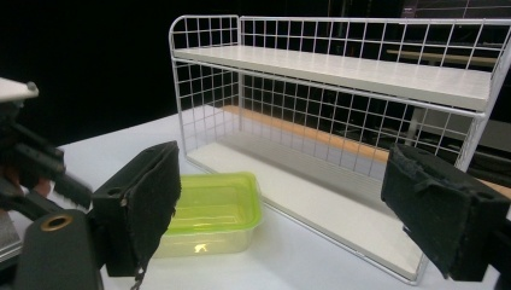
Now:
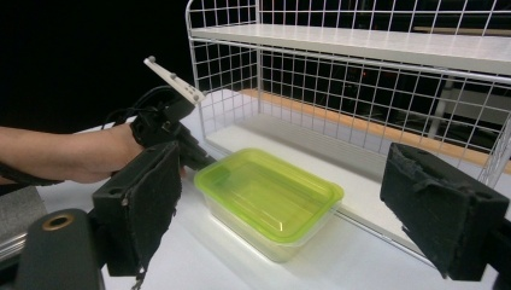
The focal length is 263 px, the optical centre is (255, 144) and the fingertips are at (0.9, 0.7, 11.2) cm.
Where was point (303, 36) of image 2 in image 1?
[282, 62]
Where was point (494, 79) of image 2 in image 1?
[450, 110]
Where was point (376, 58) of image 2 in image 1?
[349, 86]
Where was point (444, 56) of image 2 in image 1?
[407, 87]
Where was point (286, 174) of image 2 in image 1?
[265, 193]
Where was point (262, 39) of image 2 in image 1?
[243, 63]
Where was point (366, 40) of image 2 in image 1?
[340, 68]
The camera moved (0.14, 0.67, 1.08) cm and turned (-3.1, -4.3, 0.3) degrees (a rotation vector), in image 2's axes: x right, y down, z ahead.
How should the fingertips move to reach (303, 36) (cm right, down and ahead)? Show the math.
In image 1: (282, 62)
Lens distortion: small
Without the rotation = (282, 62) rotated by (3.1, 4.3, -0.3) degrees = (302, 45)
Parallax in y = 45 - 36 = 9 px, too small to triangulate
Depth by eye: about 32.1 cm
Right of the camera = (x - centre x) * depth / focal length = (303 - 255) * 32.1 / 263 = 5.9 cm
Down from the camera = (y - centre y) * depth / focal length = (36 - 144) * 32.1 / 263 = -13.2 cm
Offset = (right, down, depth) - fingertips = (5.9, -13.2, 32.1) - (0.9, 0.7, 11.2) = (5.0, -13.9, 20.9) cm
Between the fingers? no
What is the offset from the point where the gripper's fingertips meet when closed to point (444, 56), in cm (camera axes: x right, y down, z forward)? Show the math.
In image 1: (407, 87)
Lens distortion: small
Without the rotation = (407, 87) rotated by (3.1, 4.3, -0.3) degrees = (437, 68)
Parallax in y = 68 - 56 = 12 px
Pixels from centre = 68 - 144 = -76 px
Depth = (focal length * move down - pixels from centre * move ahead) / parallax = (263 * 0.67 - (-76) * 1.08) / 12 = (176.21 - (-82.08)) / 12 = 258.29 / 12 = 21.5 cm
Right of the camera: about 15.6 cm
Down from the camera: about -7.3 cm
Offset = (right, down, depth) - fingertips = (15.6, -7.3, 21.5) - (0.9, 0.7, 11.2) = (14.7, -8.0, 10.3) cm
Between the fingers? no
